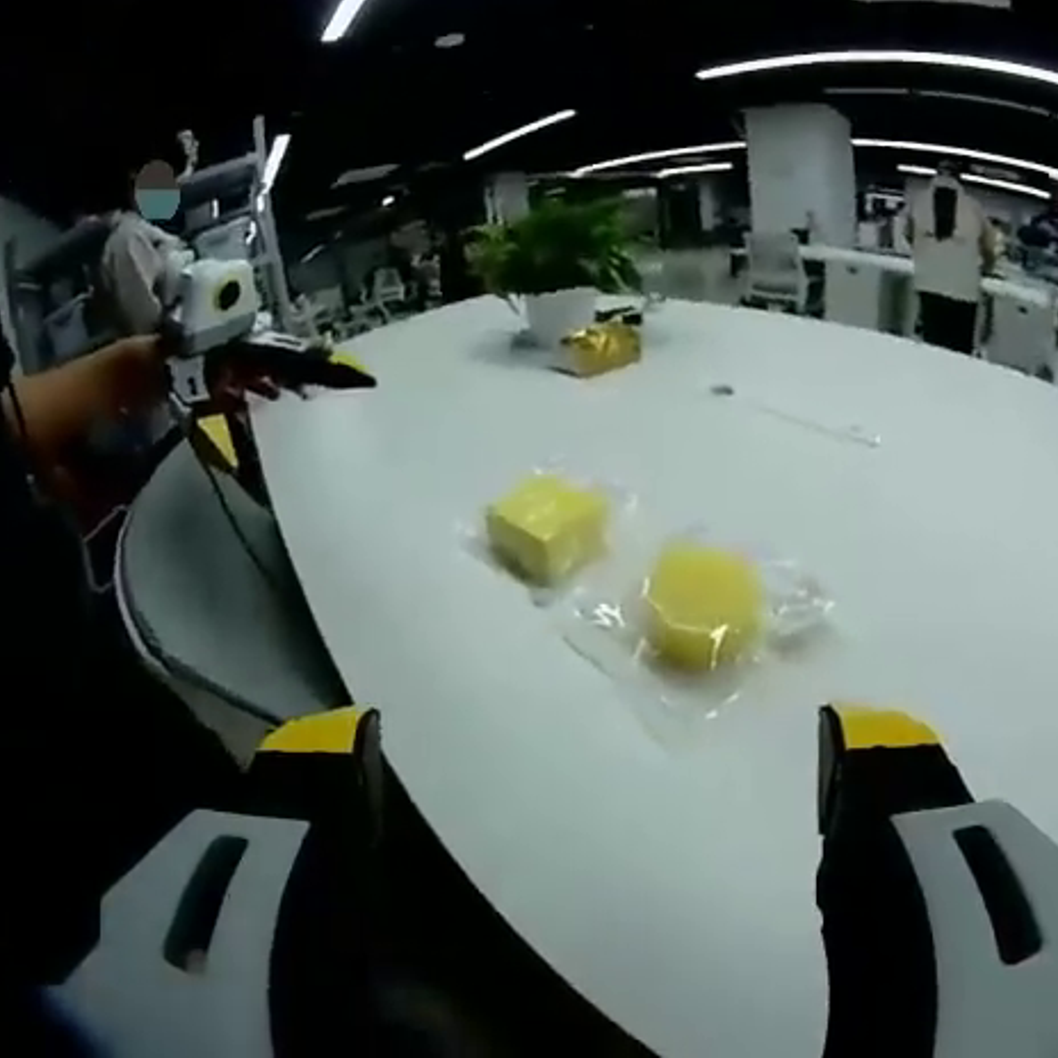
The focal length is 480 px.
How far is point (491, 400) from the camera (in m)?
0.771
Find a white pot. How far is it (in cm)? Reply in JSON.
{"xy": [564, 311], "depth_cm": 90.0}
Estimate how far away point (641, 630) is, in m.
0.326
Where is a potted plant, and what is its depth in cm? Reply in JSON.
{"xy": [550, 258], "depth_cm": 82.8}
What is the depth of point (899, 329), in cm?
268.7
